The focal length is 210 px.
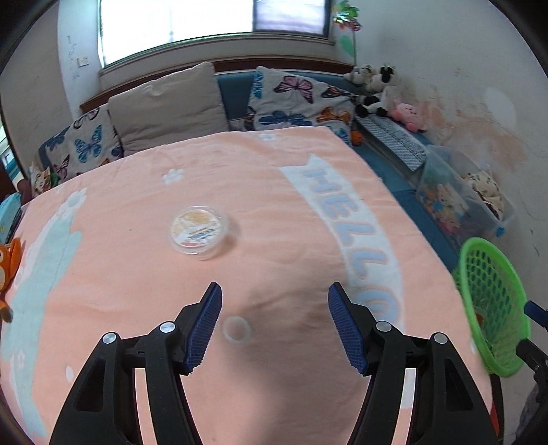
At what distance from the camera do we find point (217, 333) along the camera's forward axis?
17.5 centimetres

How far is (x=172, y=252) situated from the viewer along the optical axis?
0.751 ft

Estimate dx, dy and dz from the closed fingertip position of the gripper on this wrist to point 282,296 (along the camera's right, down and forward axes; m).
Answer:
(0.010, 0.028, 0.071)

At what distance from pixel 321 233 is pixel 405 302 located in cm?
13.3

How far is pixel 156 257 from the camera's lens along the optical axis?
0.732ft

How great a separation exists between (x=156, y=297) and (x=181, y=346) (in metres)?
0.157

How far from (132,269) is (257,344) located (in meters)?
0.170

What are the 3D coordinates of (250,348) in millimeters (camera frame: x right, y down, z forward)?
(-20, 103, 168)

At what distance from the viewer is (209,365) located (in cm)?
15.4

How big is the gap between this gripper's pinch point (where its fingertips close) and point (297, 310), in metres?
0.077

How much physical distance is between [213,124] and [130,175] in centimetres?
71.8

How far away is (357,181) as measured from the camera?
1.066 ft

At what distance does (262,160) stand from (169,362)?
0.343m

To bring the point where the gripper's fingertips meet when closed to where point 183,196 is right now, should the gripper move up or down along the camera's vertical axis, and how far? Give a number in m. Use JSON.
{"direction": "up", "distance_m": 0.089}

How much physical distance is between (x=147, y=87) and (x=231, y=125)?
0.518 m

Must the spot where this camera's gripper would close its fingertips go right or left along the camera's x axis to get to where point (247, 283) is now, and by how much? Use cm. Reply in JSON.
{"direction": "left", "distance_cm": 2.6}

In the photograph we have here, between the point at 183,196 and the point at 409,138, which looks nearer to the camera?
the point at 183,196

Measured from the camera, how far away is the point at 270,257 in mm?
230

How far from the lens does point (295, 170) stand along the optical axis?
33.8 centimetres

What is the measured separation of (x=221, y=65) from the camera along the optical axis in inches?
38.92

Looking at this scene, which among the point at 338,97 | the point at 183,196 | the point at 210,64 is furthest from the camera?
the point at 338,97

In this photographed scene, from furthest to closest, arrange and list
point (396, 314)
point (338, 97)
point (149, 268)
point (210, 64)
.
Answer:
point (338, 97) > point (210, 64) > point (149, 268) > point (396, 314)

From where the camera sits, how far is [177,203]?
28.2 centimetres

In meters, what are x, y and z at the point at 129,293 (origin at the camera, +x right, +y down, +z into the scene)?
(-0.162, 0.069, 0.191)

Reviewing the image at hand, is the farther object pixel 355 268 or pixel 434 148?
pixel 434 148

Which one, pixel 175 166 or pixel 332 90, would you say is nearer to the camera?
pixel 175 166

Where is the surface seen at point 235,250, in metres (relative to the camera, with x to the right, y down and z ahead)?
(-0.043, 0.019, 0.235)
